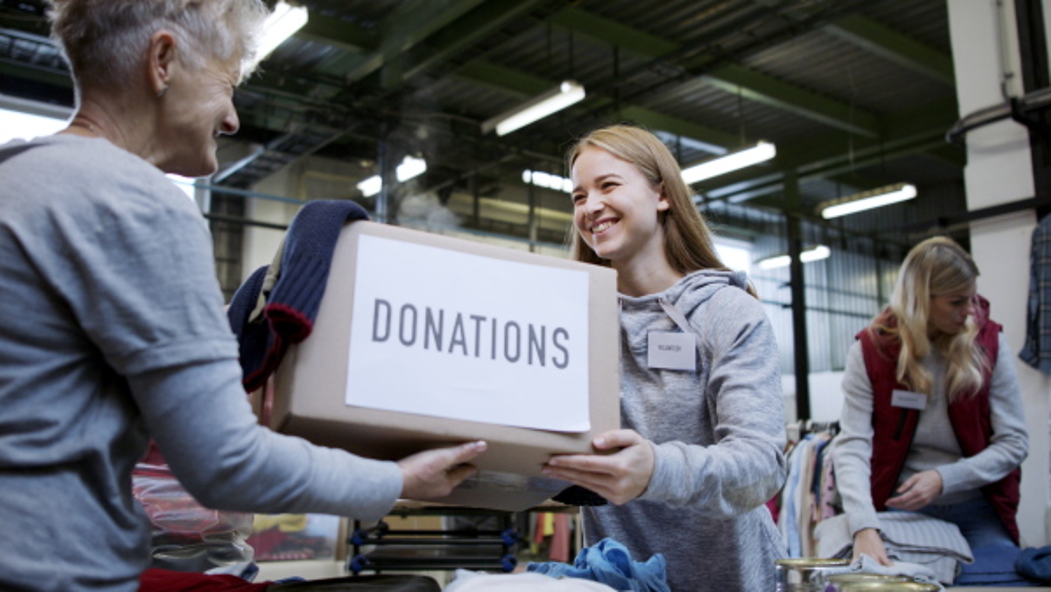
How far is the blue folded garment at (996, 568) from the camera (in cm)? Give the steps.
Opposite edges: (953, 581), (1031, 581)
Actual size ≈ 19.9 cm
Size in pixels = 1031 − 953 = 78 px
Focal length ≈ 890 px
Depth = focal length × actual size / size in pixels = 890 × 19.9 / 78 = 227.1 cm
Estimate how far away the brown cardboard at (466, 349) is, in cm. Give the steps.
Opposite edges: (275, 373), (619, 373)
Actual size ≈ 33.8 cm
Size in pixels = 619 − 275 = 344 px
Depth = focal length × actual size / size in pixels = 890 × 33.8 / 344 = 87.4 cm
